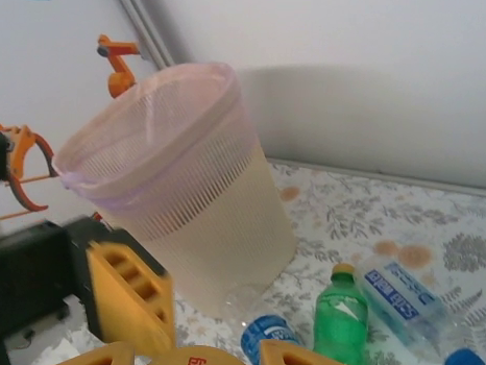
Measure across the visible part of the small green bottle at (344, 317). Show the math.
Actual span ≈ 5.8 cm
Endpoints: (315, 317), (367, 317)
Span in the image = 367 - 315 = 52 px
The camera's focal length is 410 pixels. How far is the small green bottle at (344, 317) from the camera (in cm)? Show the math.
Depth = focal length * actual span / span in the image = 410 * 5.8 / 52 = 45.7 cm
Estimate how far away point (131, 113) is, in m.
0.659
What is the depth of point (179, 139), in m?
0.444
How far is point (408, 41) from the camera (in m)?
0.541
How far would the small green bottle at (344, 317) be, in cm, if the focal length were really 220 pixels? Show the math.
Depth = focal length * actual span / span in the image = 220 * 5.8 / 52 = 24.5 cm
